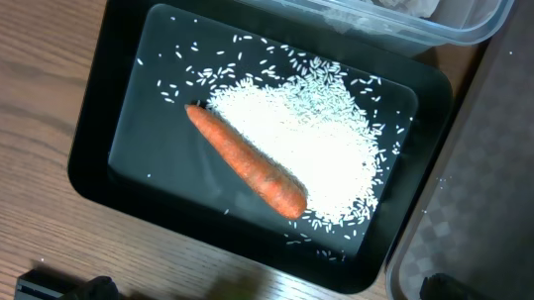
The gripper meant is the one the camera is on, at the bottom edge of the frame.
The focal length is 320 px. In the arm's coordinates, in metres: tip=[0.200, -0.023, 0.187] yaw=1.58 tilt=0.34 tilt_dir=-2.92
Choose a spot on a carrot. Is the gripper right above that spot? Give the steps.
Carrot: at (275, 187)
Spot straight below the gripper: (282, 193)
Offset right in the image ≈ -0.005 m
Offset up in the image ≈ 0.005 m
Image right, in the arm's axes = (cos(yaw), sin(yaw)) = (cos(1.58), sin(1.58)) = (-0.009, 1.000)
Image up, in the arm's axes = (-sin(yaw), cos(yaw)) = (-1.000, -0.009)
Move = offset right · image right + offset up · image up = -0.005 · (-0.009, 1.000) + 0.005 · (-1.000, -0.009) = (-0.005, -0.005) m
Goal = tip + move = (0.200, -0.023) + (-0.005, -0.005) = (0.195, -0.028) m
Length of the move = √((-0.005)² + (-0.005)²) = 0.007 m
Lined up (within 0.02 m)? 0.007 < 0.02, so yes
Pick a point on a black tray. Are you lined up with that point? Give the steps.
Black tray: at (117, 177)
Spot straight below the gripper: (282, 193)
Offset right in the image ≈ -0.157 m
Offset up in the image ≈ 0.006 m
Image right, in the arm's axes = (cos(yaw), sin(yaw)) = (cos(1.58), sin(1.58)) = (-0.009, 1.000)
Image up, in the arm's axes = (-sin(yaw), cos(yaw)) = (-1.000, -0.009)
Move = offset right · image right + offset up · image up = -0.157 · (-0.009, 1.000) + 0.006 · (-1.000, -0.009) = (-0.005, -0.157) m
Goal = tip + move = (0.200, -0.023) + (-0.005, -0.157) = (0.195, -0.180) m
Length of the move = √((-0.005)² + (-0.157)²) = 0.157 m
Lined up (within 0.02 m)? 0.157 ≥ 0.02, so no
